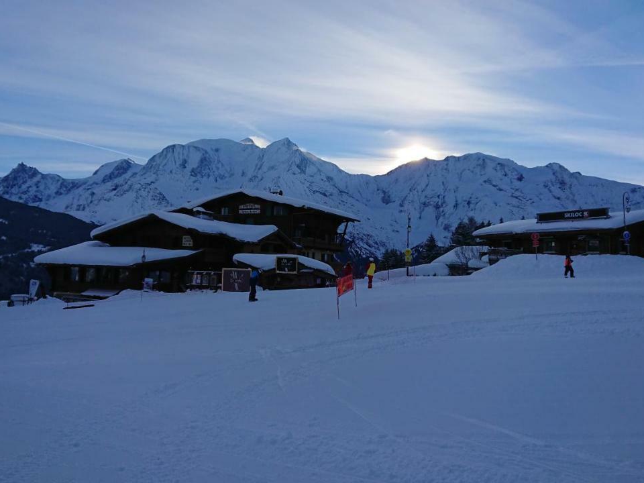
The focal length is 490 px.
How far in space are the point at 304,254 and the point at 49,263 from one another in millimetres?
25361

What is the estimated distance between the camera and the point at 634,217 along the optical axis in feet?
148

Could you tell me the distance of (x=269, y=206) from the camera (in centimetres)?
5338

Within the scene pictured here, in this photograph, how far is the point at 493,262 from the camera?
43.8 meters

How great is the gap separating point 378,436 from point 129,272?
119ft

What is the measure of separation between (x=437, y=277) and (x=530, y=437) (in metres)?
28.6

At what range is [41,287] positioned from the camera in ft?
125

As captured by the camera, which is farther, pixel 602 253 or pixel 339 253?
pixel 339 253

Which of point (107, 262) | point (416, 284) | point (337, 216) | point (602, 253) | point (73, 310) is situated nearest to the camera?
point (73, 310)

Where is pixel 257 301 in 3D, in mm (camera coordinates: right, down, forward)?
(-2633, 2457, 20068)

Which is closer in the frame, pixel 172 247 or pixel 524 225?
pixel 172 247

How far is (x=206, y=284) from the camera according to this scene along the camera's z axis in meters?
29.7

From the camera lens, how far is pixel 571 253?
4577 cm

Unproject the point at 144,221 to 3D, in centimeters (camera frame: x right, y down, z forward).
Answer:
(-1490, -172, 4070)

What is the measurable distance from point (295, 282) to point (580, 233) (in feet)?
89.2

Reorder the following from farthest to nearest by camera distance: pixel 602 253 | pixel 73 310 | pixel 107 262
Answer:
pixel 602 253
pixel 107 262
pixel 73 310

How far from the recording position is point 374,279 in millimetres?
42327

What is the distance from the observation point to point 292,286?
36123mm

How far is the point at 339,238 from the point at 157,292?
36442 mm

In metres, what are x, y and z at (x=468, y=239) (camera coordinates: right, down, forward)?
(22.37, -0.36, 76.67)

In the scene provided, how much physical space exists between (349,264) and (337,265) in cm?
3288

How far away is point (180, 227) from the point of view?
39.8m

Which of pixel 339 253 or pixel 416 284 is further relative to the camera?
pixel 339 253
